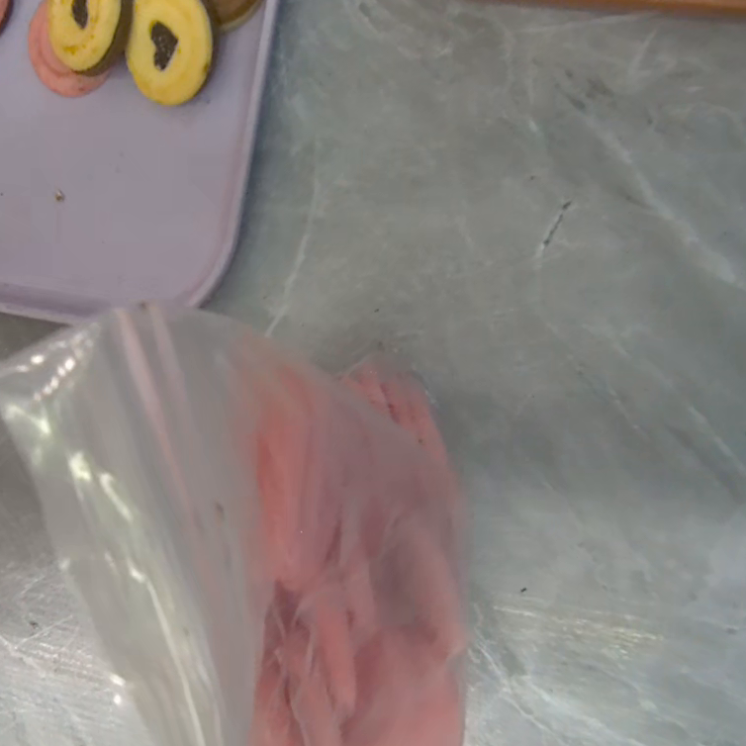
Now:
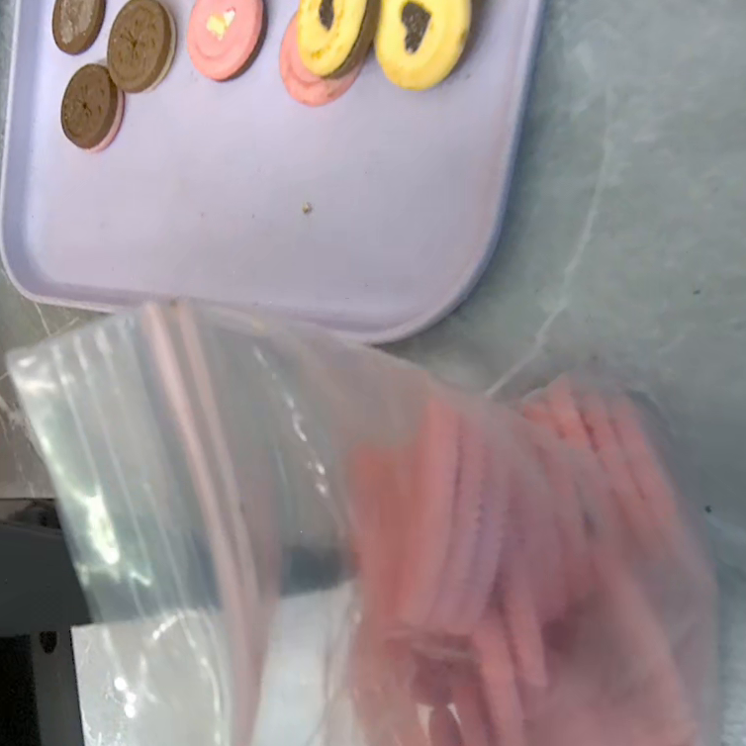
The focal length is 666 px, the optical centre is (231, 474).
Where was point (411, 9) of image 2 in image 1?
[159, 30]
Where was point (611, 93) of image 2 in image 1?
[319, 142]
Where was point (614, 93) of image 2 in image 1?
[321, 142]
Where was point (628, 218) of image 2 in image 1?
[331, 245]
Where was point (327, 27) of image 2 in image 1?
[82, 25]
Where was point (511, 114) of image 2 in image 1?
[243, 143]
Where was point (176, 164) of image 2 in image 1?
out of view
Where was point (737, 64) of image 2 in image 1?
[403, 139]
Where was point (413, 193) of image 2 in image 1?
[160, 197]
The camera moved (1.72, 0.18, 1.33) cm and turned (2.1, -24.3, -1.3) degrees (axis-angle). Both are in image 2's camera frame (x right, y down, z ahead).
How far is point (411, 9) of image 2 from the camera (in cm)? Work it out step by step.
In image 1: (159, 30)
Lens distortion: small, but non-square pixels can throw off triangulation
Estimated depth ≈ 18.4 cm
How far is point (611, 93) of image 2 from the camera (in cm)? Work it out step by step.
In image 1: (319, 142)
Lens distortion: small, but non-square pixels can throw off triangulation
Estimated depth ≈ 16.9 cm
